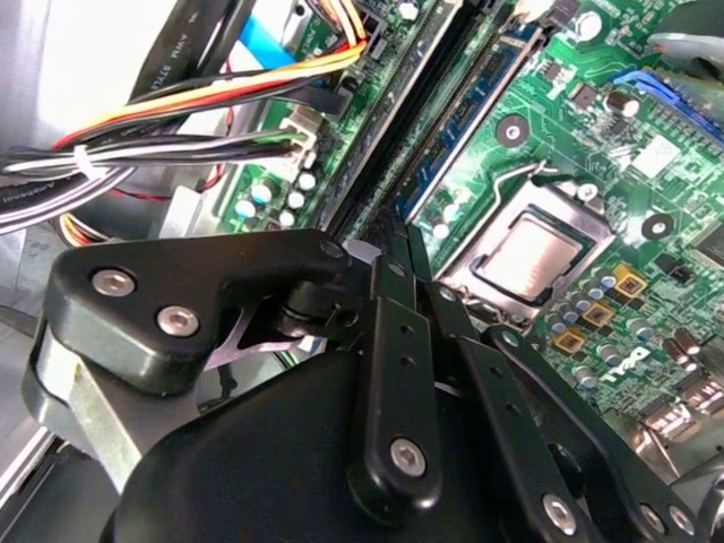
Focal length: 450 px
Question: I'd like the distance from the camera to the spot at pixel (572, 316). Give it in centimeters. A rough figure will do. Just the number.
Answer: 20

Question: What's the z-distance of the spot at pixel (560, 69) from the camera in centimeters? A rough figure will do. Just the number.
Answer: 15

Question: Let me know the depth of the spot at pixel (265, 67). Give it in centimeters. A rough figure will do. Just the number.
Answer: 12

Question: Who's closer to the camera, the spot at pixel (606, 207) or the spot at pixel (505, 70)?
Answer: spot at pixel (505, 70)

